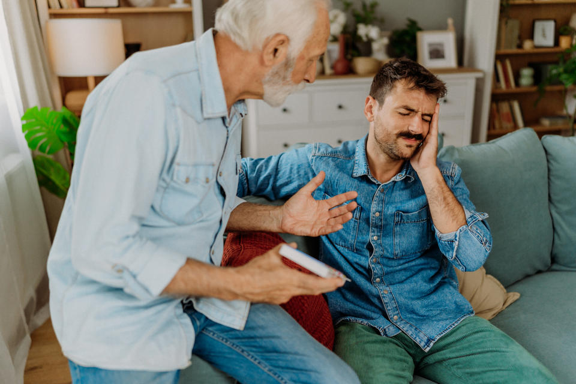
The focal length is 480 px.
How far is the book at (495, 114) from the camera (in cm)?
398.6
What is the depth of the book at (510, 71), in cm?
391.0
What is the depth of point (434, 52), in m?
3.67
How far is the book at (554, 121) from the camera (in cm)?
407.0
